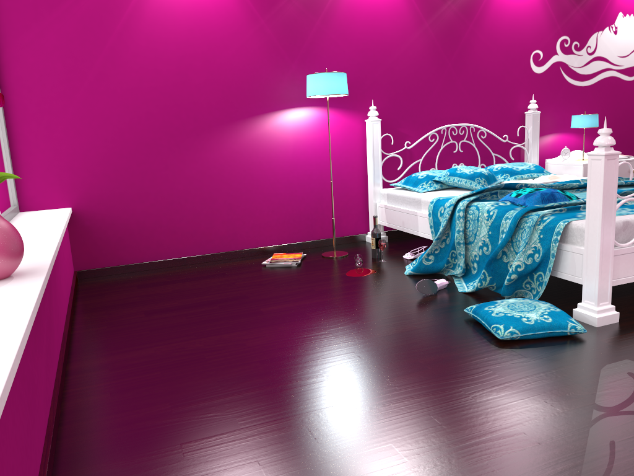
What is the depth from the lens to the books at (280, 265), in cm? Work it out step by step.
Edges: (266, 264), (299, 264)
True size across the view ≈ 24.3 cm
Size in the image = 299 - 266 = 33 px
Focal length ≈ 550 px
Distance from the camera = focal length × true size / size in the image = 550 × 24.3 / 33 = 405.0 cm
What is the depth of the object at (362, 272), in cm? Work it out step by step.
Edges: (346, 273), (375, 271)
True size across the view ≈ 19.2 cm
Size in the image = √((375 - 346)² + (273 - 271)²) = 29 px
Distance from the camera = focal length × true size / size in the image = 550 × 19.2 / 29 = 364.1 cm
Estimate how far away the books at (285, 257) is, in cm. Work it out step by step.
Edges: (272, 256), (306, 255)
True size across the view ≈ 24.7 cm
Size in the image = √((306 - 272)² + (256 - 255)²) = 34 px
Distance from the camera = focal length × true size / size in the image = 550 × 24.7 / 34 = 399.6 cm
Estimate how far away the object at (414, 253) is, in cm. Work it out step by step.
Edges: (405, 259), (427, 246)
True size across the view ≈ 18.3 cm
Size in the image = √((427 - 405)² + (259 - 246)²) = 26 px
Distance from the camera = focal length × true size / size in the image = 550 × 18.3 / 26 = 387.1 cm
